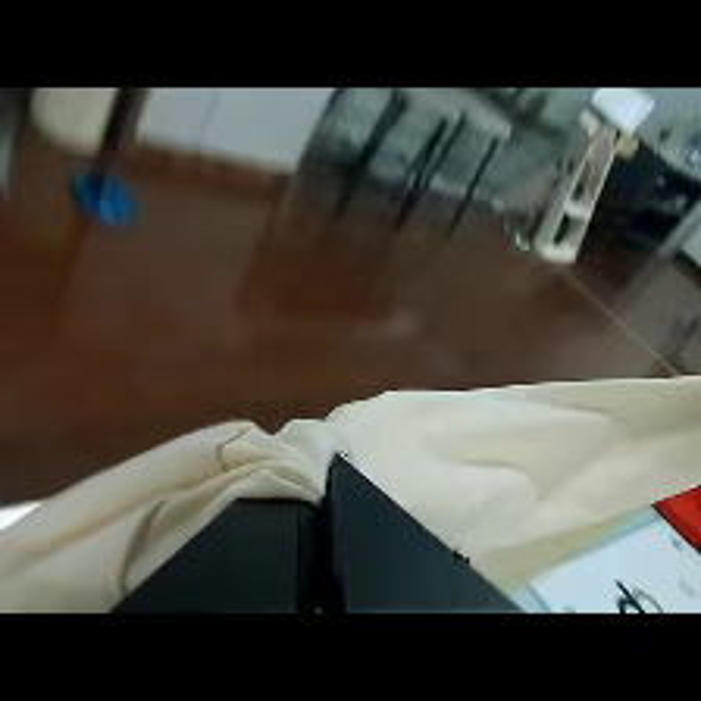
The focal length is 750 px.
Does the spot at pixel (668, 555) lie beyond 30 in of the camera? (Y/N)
Y.
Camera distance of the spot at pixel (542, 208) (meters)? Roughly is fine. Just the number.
5.40
